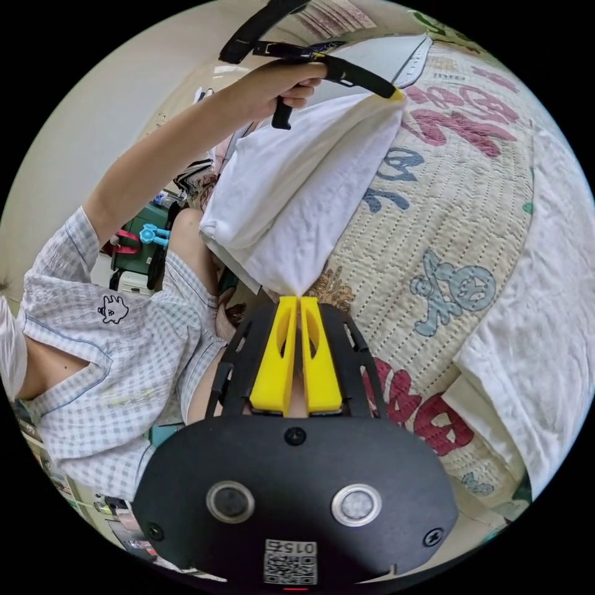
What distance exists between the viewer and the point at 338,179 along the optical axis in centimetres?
22.6

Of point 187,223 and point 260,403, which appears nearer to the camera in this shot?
point 260,403

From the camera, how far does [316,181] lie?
246mm

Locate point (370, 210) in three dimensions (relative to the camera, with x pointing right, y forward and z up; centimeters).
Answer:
(9.3, 19.7, 11.9)

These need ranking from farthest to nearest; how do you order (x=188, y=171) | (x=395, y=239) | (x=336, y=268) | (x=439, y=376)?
(x=188, y=171) → (x=336, y=268) → (x=395, y=239) → (x=439, y=376)

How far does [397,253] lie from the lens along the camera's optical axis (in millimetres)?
167

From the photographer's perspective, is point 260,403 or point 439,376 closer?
point 260,403

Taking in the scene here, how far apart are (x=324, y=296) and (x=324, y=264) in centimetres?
4.6

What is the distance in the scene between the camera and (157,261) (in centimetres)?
107.0

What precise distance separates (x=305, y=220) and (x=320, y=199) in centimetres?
4.2

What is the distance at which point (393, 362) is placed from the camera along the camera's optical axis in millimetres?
169

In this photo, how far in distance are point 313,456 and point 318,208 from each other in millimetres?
273

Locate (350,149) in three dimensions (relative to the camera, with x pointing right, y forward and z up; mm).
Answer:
(86, 213, 251)

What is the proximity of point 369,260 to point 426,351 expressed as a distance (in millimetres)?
117

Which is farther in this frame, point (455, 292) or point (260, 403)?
point (455, 292)

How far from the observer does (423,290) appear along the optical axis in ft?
0.509

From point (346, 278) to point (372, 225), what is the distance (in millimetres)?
75

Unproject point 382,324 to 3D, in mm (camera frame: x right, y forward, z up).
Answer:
(93, 181, -24)

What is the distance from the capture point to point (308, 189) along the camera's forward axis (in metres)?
0.254

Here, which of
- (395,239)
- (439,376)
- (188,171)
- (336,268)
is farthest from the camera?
(188,171)

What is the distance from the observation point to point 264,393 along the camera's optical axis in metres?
0.063

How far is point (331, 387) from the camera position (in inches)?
2.54

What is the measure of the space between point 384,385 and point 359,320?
7.9cm
